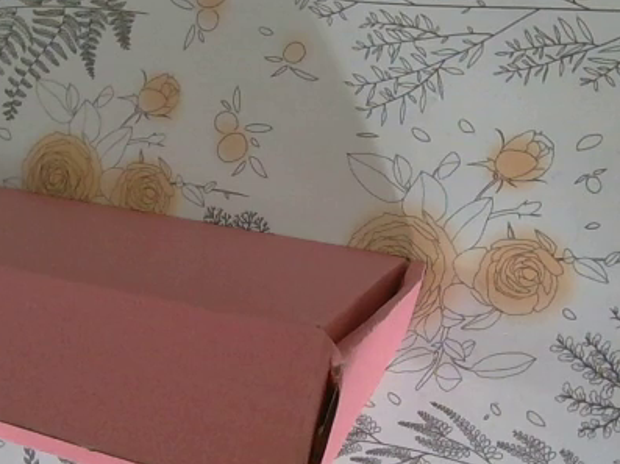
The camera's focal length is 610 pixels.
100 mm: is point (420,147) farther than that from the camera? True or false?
True
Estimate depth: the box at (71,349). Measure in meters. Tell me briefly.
The box at (71,349) lies at roughly 0.093 m from the camera.
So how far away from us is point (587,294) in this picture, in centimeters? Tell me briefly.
Seen from the camera, point (587,294) lies at a depth of 20.1 cm.
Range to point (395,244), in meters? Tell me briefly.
Point (395,244) lies at roughly 0.218 m from the camera.
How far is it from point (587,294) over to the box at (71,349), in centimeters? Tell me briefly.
Between point (587,294) and the box at (71,349), the distance is 16.8 cm.
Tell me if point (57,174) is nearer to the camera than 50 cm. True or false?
True
